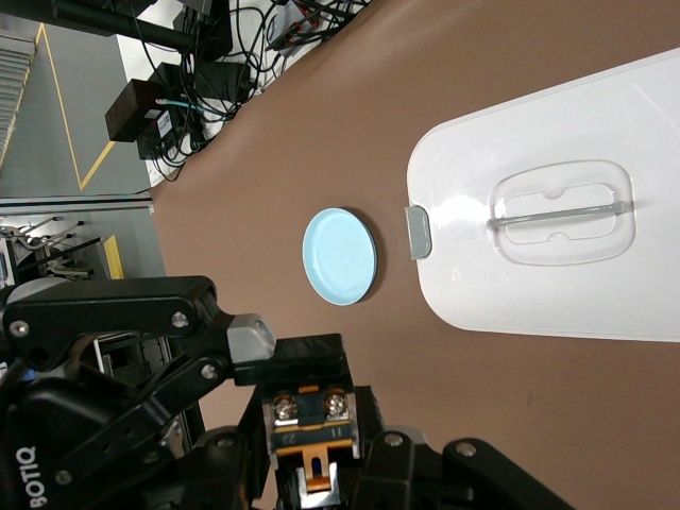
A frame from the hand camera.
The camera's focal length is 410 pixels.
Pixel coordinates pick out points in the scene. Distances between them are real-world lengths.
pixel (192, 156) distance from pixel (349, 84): 21.7 inches
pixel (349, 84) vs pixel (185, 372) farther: Pixel (349, 84)
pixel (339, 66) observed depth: 28.6 inches
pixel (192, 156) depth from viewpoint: 42.8 inches
